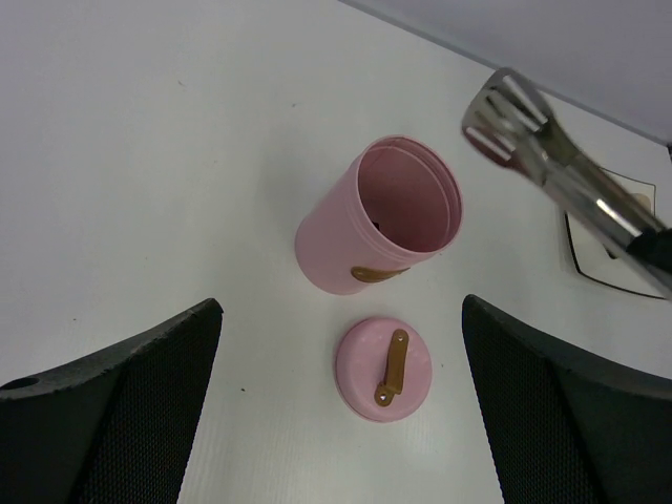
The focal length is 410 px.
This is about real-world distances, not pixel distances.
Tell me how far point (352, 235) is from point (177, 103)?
26.1 centimetres

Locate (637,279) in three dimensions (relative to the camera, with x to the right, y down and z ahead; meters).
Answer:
(0.480, 0.043, 0.661)

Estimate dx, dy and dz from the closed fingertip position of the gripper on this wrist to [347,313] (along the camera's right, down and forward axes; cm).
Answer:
(0.7, 4.7, 30.0)

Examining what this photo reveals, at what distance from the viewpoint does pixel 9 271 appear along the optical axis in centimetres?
34.1

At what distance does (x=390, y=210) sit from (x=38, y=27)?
0.400 meters

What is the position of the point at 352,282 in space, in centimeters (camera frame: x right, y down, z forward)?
(1.0, 2.9, 40.6)

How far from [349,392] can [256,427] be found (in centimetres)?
9.4

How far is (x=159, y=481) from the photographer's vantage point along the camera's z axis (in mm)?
100

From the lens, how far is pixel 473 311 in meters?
0.134

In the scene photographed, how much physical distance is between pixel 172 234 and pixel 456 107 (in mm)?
450

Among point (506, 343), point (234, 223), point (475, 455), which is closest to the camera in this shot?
point (506, 343)

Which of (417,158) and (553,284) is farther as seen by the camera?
(553,284)

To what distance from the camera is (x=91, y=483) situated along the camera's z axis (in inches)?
2.95

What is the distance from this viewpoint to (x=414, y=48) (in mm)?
624

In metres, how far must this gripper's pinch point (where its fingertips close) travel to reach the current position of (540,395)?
0.076

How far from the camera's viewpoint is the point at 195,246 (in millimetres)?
407

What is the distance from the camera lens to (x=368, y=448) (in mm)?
414

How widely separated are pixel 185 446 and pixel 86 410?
0.171ft

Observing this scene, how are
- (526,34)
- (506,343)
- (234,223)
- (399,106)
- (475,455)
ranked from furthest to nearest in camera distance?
(526,34)
(399,106)
(475,455)
(234,223)
(506,343)

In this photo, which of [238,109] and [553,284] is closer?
[238,109]

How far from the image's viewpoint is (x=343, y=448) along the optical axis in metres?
0.405

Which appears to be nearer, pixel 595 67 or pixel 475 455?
pixel 475 455

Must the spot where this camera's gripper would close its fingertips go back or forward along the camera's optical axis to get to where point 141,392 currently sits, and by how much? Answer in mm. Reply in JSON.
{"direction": "back", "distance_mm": 58}

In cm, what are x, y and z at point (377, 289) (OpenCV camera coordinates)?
(4.1, 4.1, 47.3)

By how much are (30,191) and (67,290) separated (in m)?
0.097

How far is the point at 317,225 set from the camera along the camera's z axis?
388 mm

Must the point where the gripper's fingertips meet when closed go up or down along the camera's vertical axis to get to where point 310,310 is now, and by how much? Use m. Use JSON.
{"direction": "down", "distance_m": 0.041}
